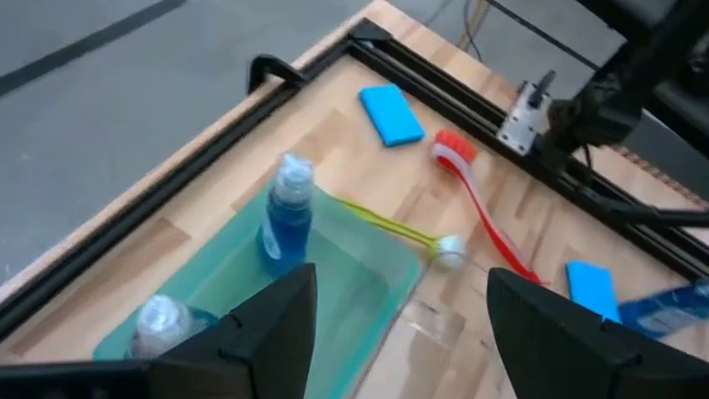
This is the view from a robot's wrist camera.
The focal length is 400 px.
please estimate depth for the spot at (348, 355)
Report lengths in centimeters.
around 42.2 centimetres

please estimate depth for the spot at (651, 241)
Report lengths in centimeters.
around 59.8 centimetres

please estimate depth for the spot at (61, 336)
Report lengths in centimeters.
around 37.2 centimetres

please estimate depth for the spot at (232, 355)
Report lengths in centimeters.
around 6.0 centimetres

please estimate depth for the spot at (307, 365)
Report lengths in centimeters.
around 9.4 centimetres

please estimate depth for the spot at (479, 231)
Report lengths in centimeters.
around 54.9 centimetres

What distance is the spot at (121, 191) from the camera at? Report lengths in centimeters.
around 134.5 centimetres

